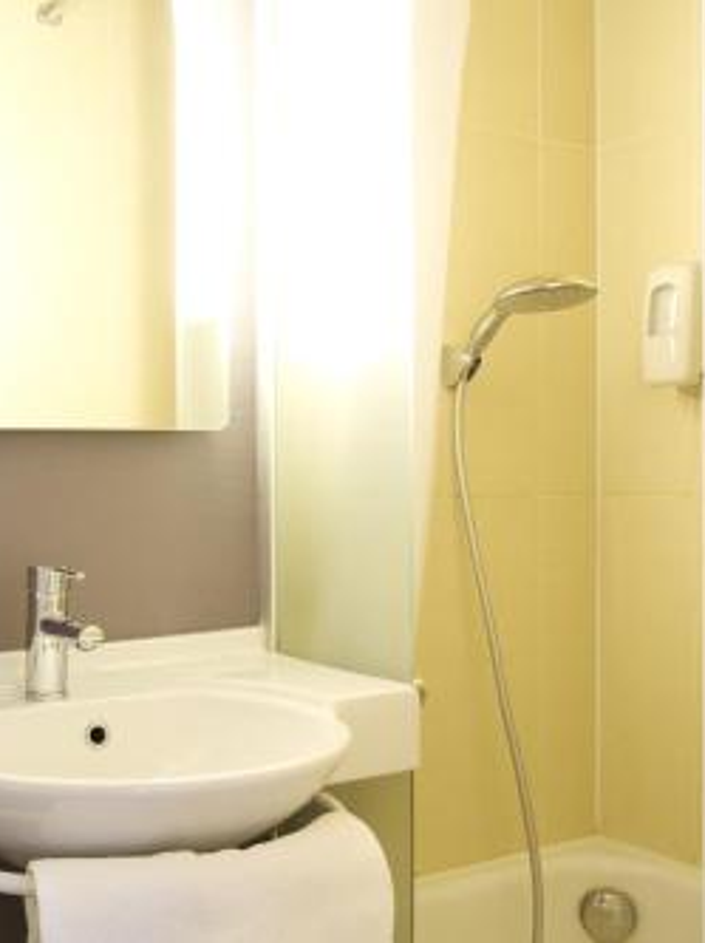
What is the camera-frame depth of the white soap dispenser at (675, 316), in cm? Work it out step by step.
Opposite edges: (672, 263), (672, 386)
True size across the view ≈ 19.1 cm
Size in the image = 386 - 263 = 123 px
Focal length ≈ 1180 px
Depth = focal length × true size / size in the image = 1180 × 19.1 / 123 = 183.2 cm
